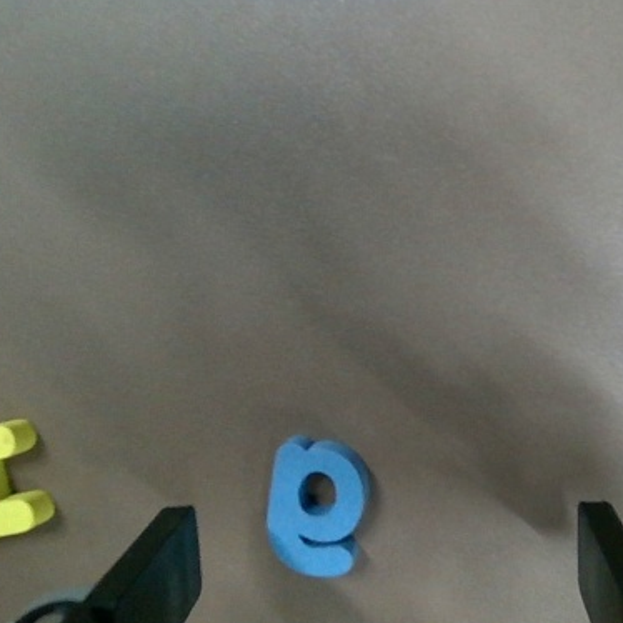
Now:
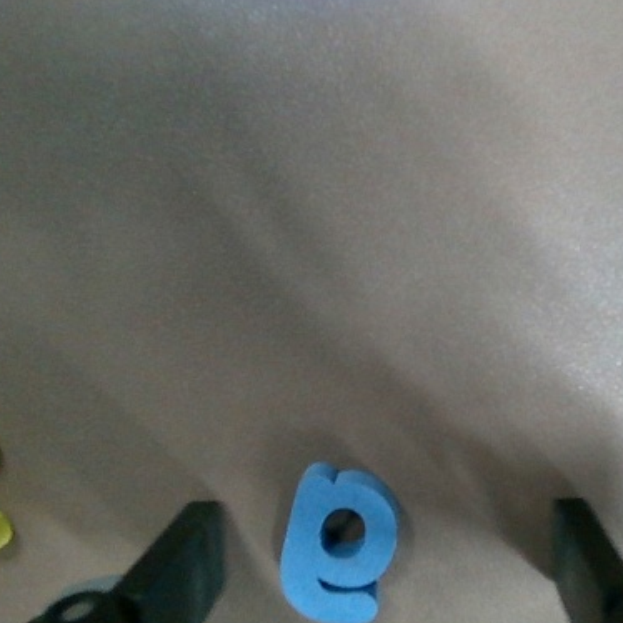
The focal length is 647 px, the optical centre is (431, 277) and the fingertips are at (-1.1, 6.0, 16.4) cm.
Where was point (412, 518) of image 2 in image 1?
[381, 480]
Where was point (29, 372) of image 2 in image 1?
[64, 370]
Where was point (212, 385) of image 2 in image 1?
[213, 370]
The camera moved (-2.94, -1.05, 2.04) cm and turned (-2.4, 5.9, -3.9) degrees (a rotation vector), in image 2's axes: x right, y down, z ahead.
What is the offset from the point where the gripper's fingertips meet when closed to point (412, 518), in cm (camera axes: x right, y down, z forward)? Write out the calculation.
Same point in image 1: (381, 480)
Lens distortion: small
Corrected for the turn = (381, 480) rotated by (2.4, -5.9, 3.9) degrees = (301, 447)
Disparity in x = 301 - 412 = -111 px
Pixels from centre = 301 - 431 = -130 px
Depth = (focal length · move right - pixels from centre · move ahead) / disparity = (647 · (-2.94) - (-130) · 2.04) / (-111) = (-1902.18 - (-265.2)) / (-111) = -1636.98 / (-111) = 14.7 cm
Right of the camera = (x - centre x) · depth / focal length = (412 - 431) · 14.7 / 647 = -0.4 cm
Down from the camera = (y - centre y) · depth / focal length = (518 - 277) · 14.7 / 647 = 5.5 cm
From the fingertips = (right, down, depth) - fingertips = (-0.4, 5.5, 14.7) - (-1.1, 6.0, 16.4) = (0.7, -0.5, -1.7) cm
If I closed now, would that point be between the fingertips? yes
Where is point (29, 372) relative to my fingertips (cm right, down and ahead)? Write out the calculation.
Same point in image 1: (64, 370)
Lens distortion: small
Corrected for the turn = (64, 370) rotated by (2.4, -5.9, 3.9) degrees = (-33, 319)
Disparity in x = -33 - 29 = -62 px
Pixels from centre = -33 - 431 = -464 px
Depth = (focal length · move right - pixels from centre · move ahead) / disparity = (647 · (-2.94) - (-464) · 2.04) / (-62) = (-1902.18 - (-946.56)) / (-62) = -955.62 / (-62) = 15.4 cm
Right of the camera = (x - centre x) · depth / focal length = (29 - 431) · 15.4 / 647 = -9.6 cm
Down from the camera = (y - centre y) · depth / focal length = (372 - 277) · 15.4 / 647 = 2.3 cm
From the fingertips = (right, down, depth) - fingertips = (-9.6, 2.3, 15.4) - (-1.1, 6.0, 16.4) = (-8.5, -3.7, -1.0) cm
If I closed now, would that point be between the fingertips? no
